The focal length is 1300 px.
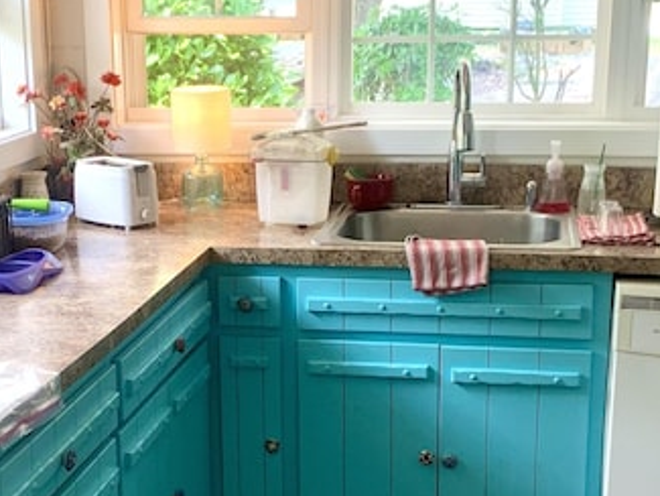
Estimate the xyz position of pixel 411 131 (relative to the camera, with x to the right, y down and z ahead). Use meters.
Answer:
(0.22, -0.32, 3.59)

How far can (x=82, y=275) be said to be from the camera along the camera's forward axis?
2837 millimetres

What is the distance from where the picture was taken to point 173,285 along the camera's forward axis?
279 centimetres

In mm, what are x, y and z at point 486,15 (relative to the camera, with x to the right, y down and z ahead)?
(427, -639, 3646)

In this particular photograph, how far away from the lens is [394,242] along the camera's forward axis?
11.1 ft

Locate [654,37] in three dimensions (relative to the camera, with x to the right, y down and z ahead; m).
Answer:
(0.87, -0.56, 3.59)

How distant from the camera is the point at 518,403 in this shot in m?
3.13

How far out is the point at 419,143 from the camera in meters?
3.60

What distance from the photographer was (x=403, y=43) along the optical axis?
145 inches

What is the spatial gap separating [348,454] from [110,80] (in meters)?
1.22

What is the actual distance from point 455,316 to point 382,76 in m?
0.90

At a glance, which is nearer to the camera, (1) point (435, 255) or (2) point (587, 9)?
(1) point (435, 255)

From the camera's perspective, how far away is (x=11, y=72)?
3575mm

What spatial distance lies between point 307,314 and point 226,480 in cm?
49

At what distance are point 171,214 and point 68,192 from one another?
0.31 meters

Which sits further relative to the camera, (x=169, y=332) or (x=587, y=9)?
(x=587, y=9)

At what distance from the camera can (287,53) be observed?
375 centimetres

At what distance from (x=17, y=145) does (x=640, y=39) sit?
1.70 metres

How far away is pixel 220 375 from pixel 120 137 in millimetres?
868

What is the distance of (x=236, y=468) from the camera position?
10.7 feet

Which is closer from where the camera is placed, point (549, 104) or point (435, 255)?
point (435, 255)
